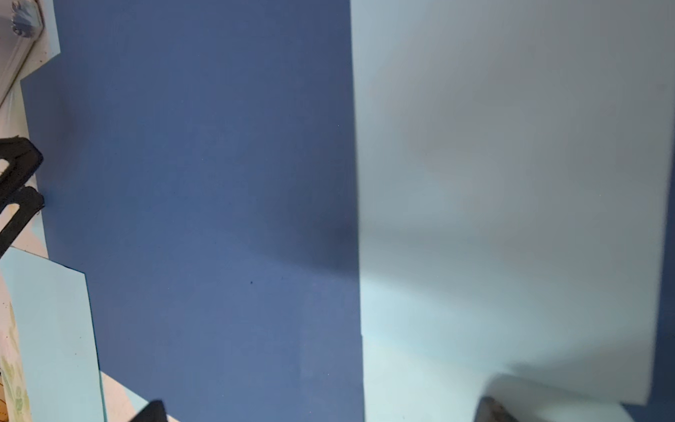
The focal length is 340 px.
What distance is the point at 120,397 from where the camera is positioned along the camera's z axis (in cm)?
23.2

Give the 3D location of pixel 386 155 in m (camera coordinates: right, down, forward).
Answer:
(0.015, -0.016, 0.105)

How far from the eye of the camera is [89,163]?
0.687 feet

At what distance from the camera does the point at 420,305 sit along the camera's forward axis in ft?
0.346

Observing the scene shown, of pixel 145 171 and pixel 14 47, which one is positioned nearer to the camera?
pixel 145 171

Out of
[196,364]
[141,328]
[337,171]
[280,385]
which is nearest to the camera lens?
[337,171]

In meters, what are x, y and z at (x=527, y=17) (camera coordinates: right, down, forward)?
(0.045, -0.042, 0.083)

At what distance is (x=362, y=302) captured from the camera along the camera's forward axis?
0.380 feet

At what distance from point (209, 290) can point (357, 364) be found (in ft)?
0.265

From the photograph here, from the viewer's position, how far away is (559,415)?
0.293ft

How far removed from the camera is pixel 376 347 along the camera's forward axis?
0.115 metres

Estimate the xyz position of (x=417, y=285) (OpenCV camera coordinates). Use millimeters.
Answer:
(24, 22, 105)

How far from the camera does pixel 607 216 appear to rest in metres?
0.080

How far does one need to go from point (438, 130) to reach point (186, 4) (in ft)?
0.395

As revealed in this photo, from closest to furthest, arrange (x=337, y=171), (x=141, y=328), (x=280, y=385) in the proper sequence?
(x=337, y=171) < (x=280, y=385) < (x=141, y=328)

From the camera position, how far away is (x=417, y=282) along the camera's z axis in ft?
0.345

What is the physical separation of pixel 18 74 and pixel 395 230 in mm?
328

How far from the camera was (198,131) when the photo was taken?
14.9 cm

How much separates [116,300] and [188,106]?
14.3cm

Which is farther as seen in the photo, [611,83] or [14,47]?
[14,47]

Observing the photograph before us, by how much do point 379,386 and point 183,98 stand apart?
0.140 meters

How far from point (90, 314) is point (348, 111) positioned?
250mm
